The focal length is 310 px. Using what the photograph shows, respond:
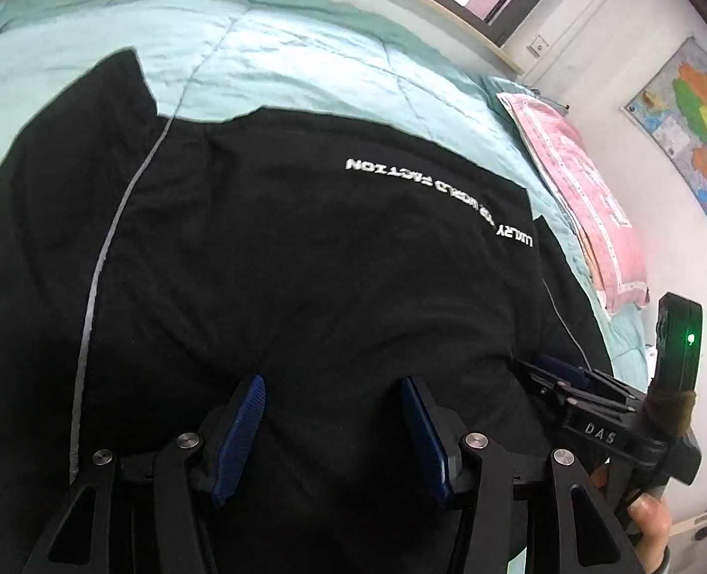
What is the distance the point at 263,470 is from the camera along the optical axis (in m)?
0.100

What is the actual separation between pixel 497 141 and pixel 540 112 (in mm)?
274

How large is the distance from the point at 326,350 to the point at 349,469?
0.169ft

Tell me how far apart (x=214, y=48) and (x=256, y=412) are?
0.464 metres

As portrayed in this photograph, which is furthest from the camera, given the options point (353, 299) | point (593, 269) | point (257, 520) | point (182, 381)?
point (593, 269)

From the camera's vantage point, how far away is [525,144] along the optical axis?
2.298 ft

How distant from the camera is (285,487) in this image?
0.098m

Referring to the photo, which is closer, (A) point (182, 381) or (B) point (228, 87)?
(A) point (182, 381)

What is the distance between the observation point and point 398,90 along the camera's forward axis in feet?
1.651

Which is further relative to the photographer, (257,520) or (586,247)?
(586,247)

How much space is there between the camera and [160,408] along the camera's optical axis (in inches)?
4.08

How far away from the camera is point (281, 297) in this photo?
138 mm

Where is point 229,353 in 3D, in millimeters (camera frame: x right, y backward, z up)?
(-53, -123, -29)

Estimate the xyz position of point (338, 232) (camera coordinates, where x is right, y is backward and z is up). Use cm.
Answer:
(-0.7, -15.6, 2.8)

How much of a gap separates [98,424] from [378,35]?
925mm

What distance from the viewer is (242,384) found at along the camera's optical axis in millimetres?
102

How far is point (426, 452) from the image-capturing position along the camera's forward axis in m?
0.081

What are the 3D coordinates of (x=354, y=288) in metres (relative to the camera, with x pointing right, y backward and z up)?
(0.001, -0.145, -0.001)

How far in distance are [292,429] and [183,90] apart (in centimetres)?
33.1

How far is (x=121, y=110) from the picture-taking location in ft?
0.363

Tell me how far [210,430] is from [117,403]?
5.8 cm

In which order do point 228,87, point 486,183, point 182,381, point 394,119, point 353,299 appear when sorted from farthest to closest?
point 394,119
point 228,87
point 486,183
point 353,299
point 182,381

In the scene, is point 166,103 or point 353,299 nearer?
point 353,299
